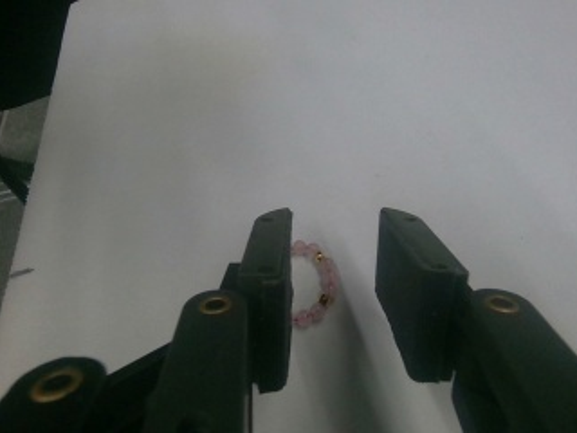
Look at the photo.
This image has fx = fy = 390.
Looking at the point at 197,320 and the white worktop at 415,109, the one further back is the white worktop at 415,109.
Looking at the point at 392,345 and the point at 392,91, the one further back is the point at 392,91.
Looking at the point at 381,201 and the point at 397,361, the one further back is the point at 381,201.
The actual distance between the point at 15,331 and the white worktop at 415,109 is close to 16.7 centimetres.
A straight line from the point at 197,320 to the point at 381,201 would be 9.1 centimetres long.
